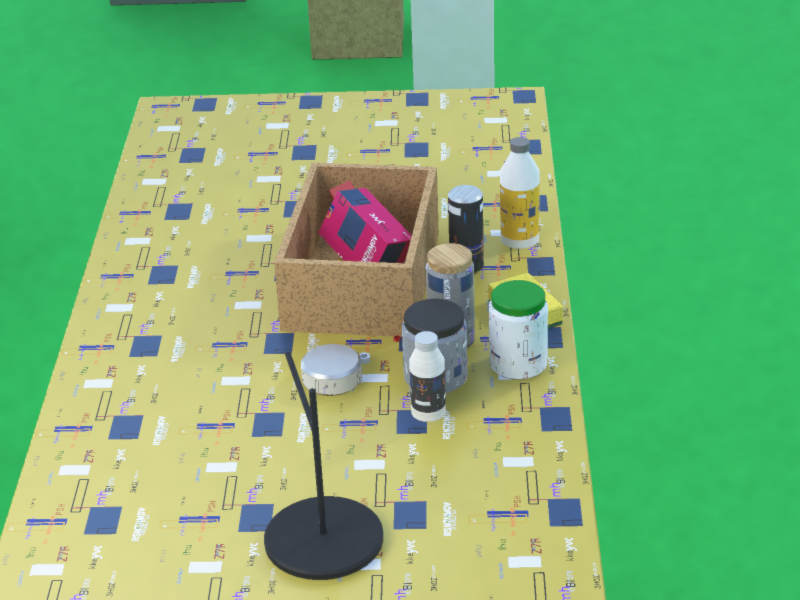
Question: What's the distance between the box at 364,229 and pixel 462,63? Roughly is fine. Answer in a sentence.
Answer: Measured point to point, the box at 364,229 and pixel 462,63 are 1.9 m apart.

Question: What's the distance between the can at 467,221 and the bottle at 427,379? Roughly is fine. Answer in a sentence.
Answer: Measured point to point, the can at 467,221 and the bottle at 427,379 are 0.4 m apart.

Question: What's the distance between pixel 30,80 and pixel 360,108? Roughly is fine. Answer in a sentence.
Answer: Measured point to point, pixel 30,80 and pixel 360,108 are 2.5 m apart.

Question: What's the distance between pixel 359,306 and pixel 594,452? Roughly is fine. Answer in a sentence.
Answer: Measured point to point, pixel 359,306 and pixel 594,452 are 1.3 m apart.

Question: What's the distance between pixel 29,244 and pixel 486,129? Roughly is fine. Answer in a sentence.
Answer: Measured point to point, pixel 29,244 and pixel 486,129 are 1.9 m apart.

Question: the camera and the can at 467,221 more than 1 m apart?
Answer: yes

